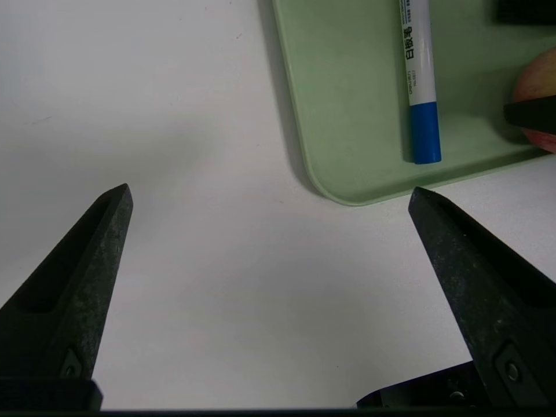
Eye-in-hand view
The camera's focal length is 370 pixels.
From where the camera stands, is the tabletop @ (219,302) or the spot at pixel (433,357) closer?
the tabletop @ (219,302)
Which of the spot at pixel (392,273) and the spot at pixel (107,225) is at the front, depth-wise?
the spot at pixel (107,225)
Roughly how far is the tabletop @ (219,302) from the spot at pixel (469,330) in the actual scene, in cm?
approximately 17 cm
Does the spot at pixel (469,330) fall at a range of less than 5.2 cm from the camera?
no
Depth estimate for the spot at pixel (113,84), please. Use cm.
approximately 21 cm
